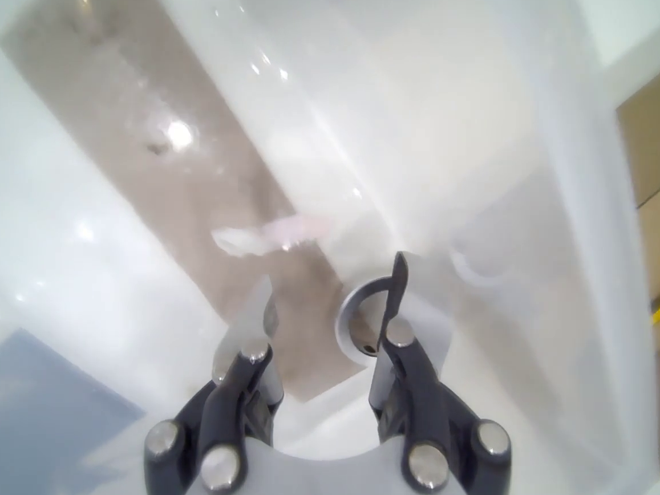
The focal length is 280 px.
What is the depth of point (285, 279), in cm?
13.6
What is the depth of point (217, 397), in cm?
7.4
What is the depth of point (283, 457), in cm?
6.2
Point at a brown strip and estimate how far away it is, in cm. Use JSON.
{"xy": [106, 59], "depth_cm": 9.4}
